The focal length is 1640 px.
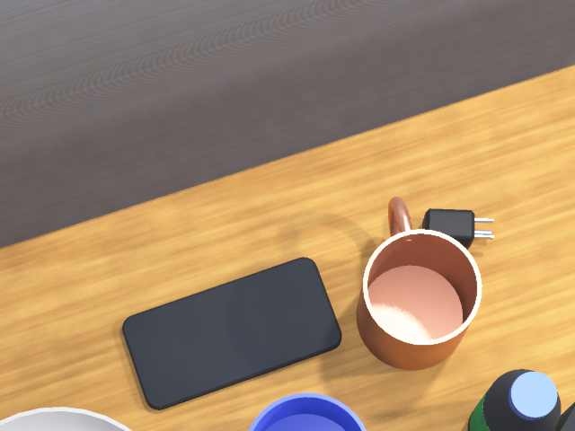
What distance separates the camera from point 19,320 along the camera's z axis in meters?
1.226

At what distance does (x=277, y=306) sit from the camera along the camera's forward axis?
48.13 inches

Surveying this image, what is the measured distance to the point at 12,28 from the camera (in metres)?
1.537

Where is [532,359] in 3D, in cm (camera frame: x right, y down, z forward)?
(18.3, 10.8, 122.2)

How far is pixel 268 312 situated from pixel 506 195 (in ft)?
0.675

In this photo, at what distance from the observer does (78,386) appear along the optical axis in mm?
1213

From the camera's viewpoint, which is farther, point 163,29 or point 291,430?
point 163,29

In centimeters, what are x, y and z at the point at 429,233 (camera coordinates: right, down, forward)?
(9.9, 1.2, 115.0)

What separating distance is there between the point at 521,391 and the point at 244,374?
0.235 meters

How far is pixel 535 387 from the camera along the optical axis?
1062 millimetres

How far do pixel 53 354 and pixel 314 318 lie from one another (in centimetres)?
19.6

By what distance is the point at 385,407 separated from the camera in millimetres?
1211

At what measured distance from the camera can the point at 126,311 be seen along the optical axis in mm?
1229

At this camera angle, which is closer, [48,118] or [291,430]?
[291,430]

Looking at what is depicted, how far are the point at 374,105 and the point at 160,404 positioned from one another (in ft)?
3.210

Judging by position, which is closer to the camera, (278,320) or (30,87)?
(278,320)

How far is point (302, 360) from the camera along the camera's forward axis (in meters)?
1.217

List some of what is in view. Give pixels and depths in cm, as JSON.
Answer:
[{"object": "mug", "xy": [416, 294], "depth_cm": 123.0}, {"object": "plug", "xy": [456, 224], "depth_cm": 121.4}]
